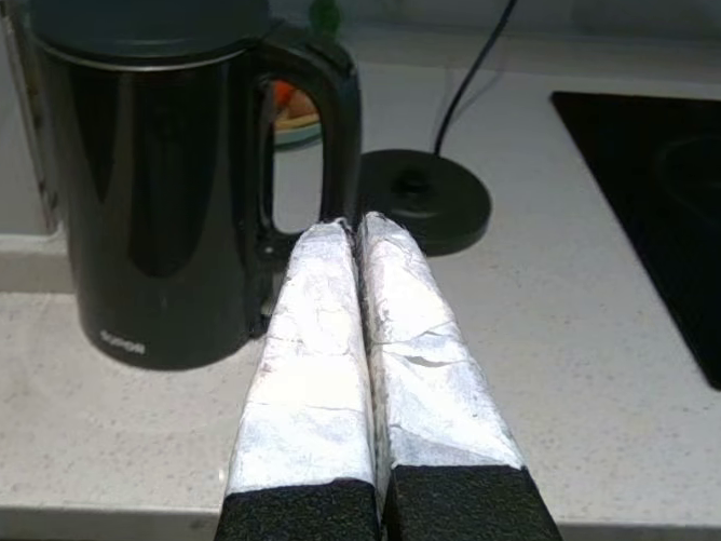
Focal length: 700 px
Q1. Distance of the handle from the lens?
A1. Somewhere near 383 mm.

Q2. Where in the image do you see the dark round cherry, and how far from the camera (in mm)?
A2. I can't tell, because I don't see any dark round cherry.

